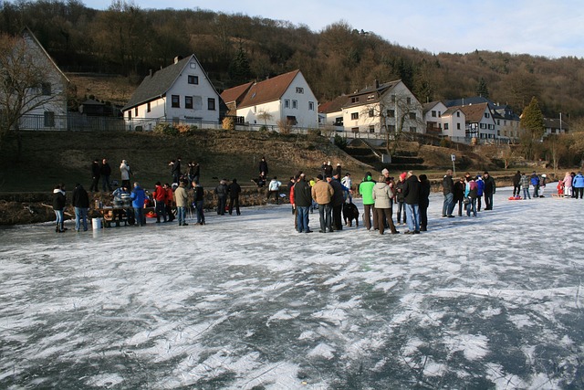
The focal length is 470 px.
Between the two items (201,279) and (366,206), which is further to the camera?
(366,206)

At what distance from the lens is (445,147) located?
178 feet

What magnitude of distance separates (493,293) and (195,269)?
514cm

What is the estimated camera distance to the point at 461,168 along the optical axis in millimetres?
47688

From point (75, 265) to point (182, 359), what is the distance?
19.2 feet

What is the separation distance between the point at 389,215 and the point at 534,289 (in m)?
5.98

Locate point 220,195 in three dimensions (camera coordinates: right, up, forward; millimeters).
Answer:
(-3049, 0, 19859)

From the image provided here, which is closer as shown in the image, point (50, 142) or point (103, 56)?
point (50, 142)

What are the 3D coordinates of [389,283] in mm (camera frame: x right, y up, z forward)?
(1536, -1399, 7371)

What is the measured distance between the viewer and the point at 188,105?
4616 centimetres

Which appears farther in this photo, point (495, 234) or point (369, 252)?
point (495, 234)

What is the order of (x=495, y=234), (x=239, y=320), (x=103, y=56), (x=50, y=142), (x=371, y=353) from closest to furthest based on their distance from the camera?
(x=371, y=353) → (x=239, y=320) → (x=495, y=234) → (x=50, y=142) → (x=103, y=56)

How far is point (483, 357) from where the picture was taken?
15.0 feet

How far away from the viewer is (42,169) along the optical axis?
26297 millimetres

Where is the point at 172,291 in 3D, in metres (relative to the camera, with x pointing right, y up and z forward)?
(-1.86, -1.50, 7.22)

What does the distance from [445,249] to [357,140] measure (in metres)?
38.5

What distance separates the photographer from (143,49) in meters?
75.4

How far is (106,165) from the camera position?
20781mm

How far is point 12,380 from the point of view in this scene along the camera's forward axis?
4312mm

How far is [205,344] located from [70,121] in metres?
35.3

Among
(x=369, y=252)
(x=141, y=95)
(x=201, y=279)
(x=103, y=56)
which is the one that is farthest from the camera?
(x=103, y=56)

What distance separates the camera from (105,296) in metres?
7.09

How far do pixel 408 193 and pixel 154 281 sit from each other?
7.28 meters
